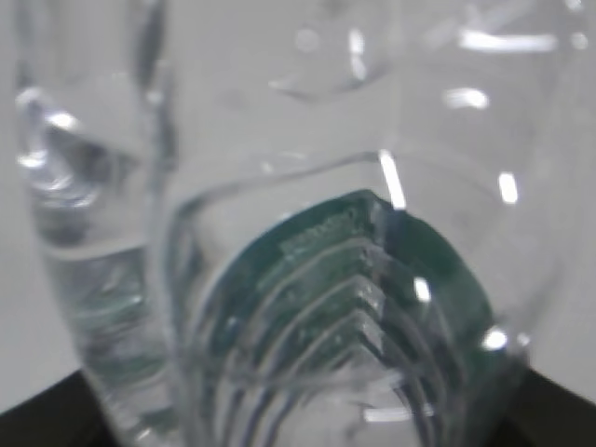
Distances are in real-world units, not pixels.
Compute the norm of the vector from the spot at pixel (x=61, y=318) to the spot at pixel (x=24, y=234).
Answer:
Roughly 6.0 centimetres
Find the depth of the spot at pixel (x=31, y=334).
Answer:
Roughly 25.9 centimetres
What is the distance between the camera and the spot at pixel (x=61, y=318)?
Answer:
Roughly 27.5 centimetres
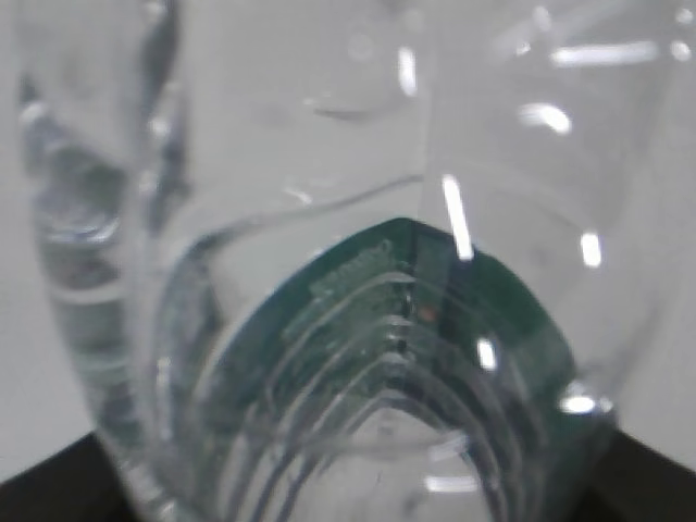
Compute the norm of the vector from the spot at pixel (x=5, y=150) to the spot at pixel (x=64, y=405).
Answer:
Roughly 14.6 centimetres
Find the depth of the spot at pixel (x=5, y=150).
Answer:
Roughly 22.9 centimetres
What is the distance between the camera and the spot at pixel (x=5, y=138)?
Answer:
Roughly 23.0 centimetres
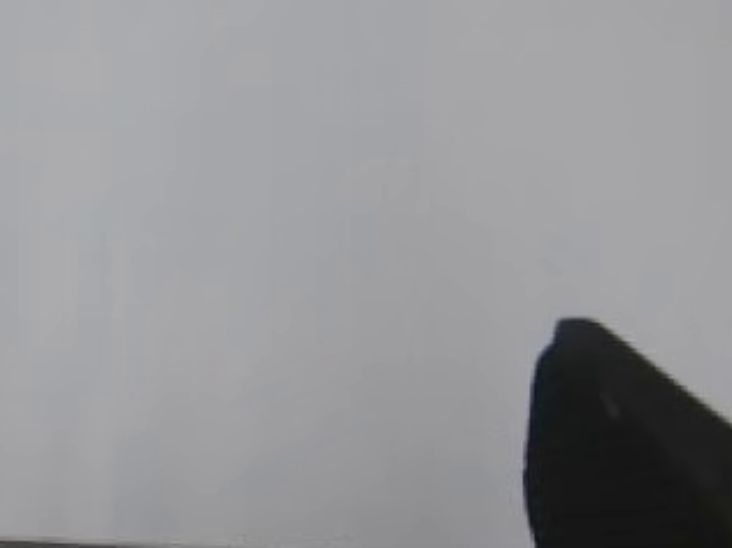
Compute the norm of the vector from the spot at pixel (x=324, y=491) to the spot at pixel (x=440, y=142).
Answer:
Roughly 13.0 centimetres
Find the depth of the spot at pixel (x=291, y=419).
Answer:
Roughly 35.1 centimetres
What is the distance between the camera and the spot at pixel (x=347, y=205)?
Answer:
Roughly 38.8 centimetres
